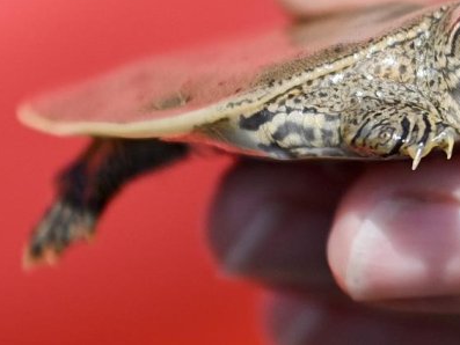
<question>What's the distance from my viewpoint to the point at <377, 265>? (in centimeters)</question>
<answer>9.8cm.</answer>
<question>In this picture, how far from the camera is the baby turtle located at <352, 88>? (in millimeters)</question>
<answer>89mm.</answer>
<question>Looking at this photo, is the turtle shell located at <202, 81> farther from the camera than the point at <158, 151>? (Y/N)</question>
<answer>N.</answer>
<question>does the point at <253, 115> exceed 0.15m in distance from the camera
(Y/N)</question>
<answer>N.</answer>
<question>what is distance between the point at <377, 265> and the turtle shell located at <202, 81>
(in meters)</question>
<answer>0.019m.</answer>
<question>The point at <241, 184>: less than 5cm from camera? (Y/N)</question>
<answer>N.</answer>
